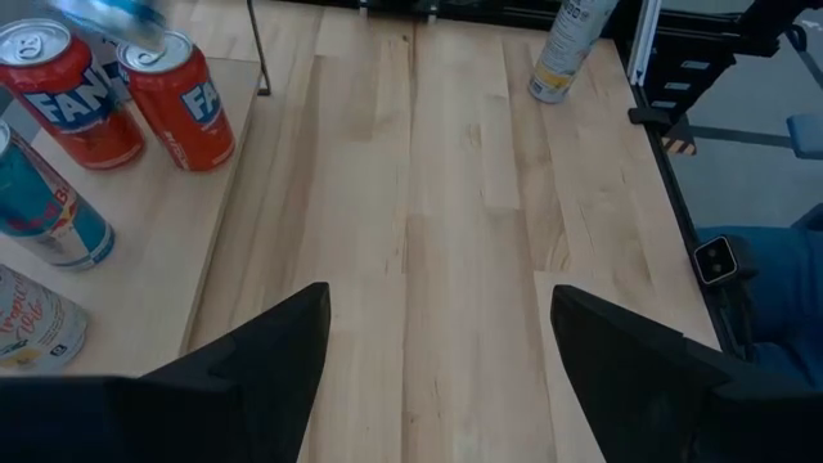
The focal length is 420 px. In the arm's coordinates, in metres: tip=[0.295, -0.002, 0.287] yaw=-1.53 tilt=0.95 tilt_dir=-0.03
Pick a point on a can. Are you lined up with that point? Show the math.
Can: at (53, 75)
Going straight down, the gripper lands at: (396, 452)
Gap right in the picture ≈ -0.277 m
Gap up in the picture ≈ 0.232 m
Picture right, in the arm's axes = (cos(yaw), sin(yaw)) = (cos(-1.53), sin(-1.53)) = (0.041, -0.999)
Picture up, in the arm's axes = (-sin(yaw), cos(yaw)) = (0.999, 0.041)
Move = gap right * picture right + gap up * picture up = -0.277 * (0.041, -0.999) + 0.232 * (0.999, 0.041) = (0.220, 0.286) m
Target = tip + move = (0.295, -0.002) + (0.220, 0.286) = (0.515, 0.284) m
Length of the move = sqrt(0.220^2 + 0.286^2) = 0.361 m
Lined up (within 0.02 m)? 0.361 >= 0.02, so no
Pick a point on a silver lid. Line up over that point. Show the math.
Silver lid: at (149, 63)
Going straight down, the gripper lands at: (396, 452)
Gap right in the picture ≈ -0.211 m
Gap up in the picture ≈ 0.251 m
Picture right, in the arm's axes = (cos(yaw), sin(yaw)) = (cos(-1.53), sin(-1.53)) = (0.041, -0.999)
Picture up, in the arm's axes = (-sin(yaw), cos(yaw)) = (0.999, 0.041)
Move = gap right * picture right + gap up * picture up = -0.211 * (0.041, -0.999) + 0.251 * (0.999, 0.041) = (0.242, 0.221) m
Target = tip + move = (0.295, -0.002) + (0.242, 0.221) = (0.537, 0.219) m
Length of the move = sqrt(0.242^2 + 0.221^2) = 0.328 m
Lined up before the move (within 0.02 m)? 0.328 >= 0.02, so no
